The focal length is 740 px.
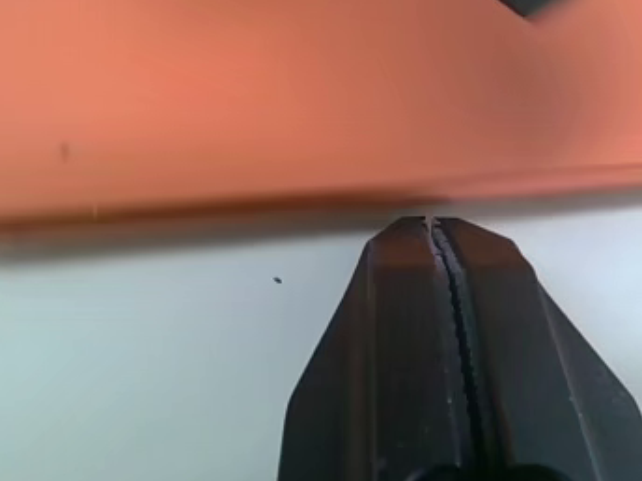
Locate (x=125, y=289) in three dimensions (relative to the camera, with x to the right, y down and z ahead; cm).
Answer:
(-2.5, 0.6, 9.8)

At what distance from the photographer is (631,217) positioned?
0.397 ft

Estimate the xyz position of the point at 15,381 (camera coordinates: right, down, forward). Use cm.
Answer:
(-3.8, 1.8, 9.6)

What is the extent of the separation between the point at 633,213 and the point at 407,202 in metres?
0.049

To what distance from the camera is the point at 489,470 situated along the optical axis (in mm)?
59

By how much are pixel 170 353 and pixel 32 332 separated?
18mm

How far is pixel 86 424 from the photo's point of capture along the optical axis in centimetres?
9.7

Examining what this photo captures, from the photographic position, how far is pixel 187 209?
0.291 ft

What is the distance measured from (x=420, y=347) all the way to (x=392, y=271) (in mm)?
11

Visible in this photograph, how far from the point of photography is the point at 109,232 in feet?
0.302

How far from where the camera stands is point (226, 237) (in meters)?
0.096

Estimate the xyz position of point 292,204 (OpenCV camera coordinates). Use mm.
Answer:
(-3, -5, 90)

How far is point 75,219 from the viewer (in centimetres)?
8.7

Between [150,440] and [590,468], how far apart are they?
59 millimetres

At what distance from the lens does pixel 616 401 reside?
0.212ft

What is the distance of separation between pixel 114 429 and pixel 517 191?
0.204 feet

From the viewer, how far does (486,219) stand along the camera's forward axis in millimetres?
103

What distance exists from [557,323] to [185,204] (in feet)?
0.145
